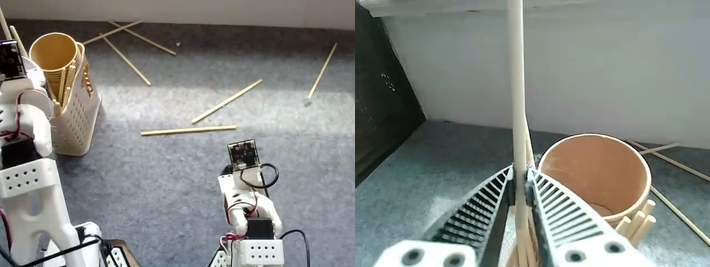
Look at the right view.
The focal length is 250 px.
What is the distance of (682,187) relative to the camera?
36.2 cm

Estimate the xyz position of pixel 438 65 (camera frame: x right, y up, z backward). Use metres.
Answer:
(-0.180, 0.132, -0.485)

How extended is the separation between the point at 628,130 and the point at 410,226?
1.263ft

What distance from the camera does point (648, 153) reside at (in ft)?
1.387

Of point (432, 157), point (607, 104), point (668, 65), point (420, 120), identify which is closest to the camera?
point (668, 65)

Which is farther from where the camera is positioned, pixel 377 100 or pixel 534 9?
pixel 377 100

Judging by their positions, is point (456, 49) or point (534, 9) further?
point (456, 49)

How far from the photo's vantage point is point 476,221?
0.093m

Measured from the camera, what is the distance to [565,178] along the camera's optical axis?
0.226 metres

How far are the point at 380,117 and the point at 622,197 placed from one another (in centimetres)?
48.9

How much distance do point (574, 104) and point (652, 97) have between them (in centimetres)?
12.4

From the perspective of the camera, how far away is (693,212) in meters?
0.329

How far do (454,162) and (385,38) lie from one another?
0.270 metres

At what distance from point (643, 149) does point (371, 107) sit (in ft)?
1.676

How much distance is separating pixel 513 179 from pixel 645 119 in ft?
1.174

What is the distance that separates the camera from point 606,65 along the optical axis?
0.386m

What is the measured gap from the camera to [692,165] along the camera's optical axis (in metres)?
0.391

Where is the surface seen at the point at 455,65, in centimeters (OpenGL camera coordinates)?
(-14.3, 12.8, -47.2)

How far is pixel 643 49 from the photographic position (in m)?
0.354

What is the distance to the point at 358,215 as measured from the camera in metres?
0.398

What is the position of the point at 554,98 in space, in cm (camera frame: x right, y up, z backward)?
(4.1, 6.3, -45.2)

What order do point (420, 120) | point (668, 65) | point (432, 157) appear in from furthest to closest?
point (420, 120), point (432, 157), point (668, 65)

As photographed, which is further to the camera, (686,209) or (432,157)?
(432,157)
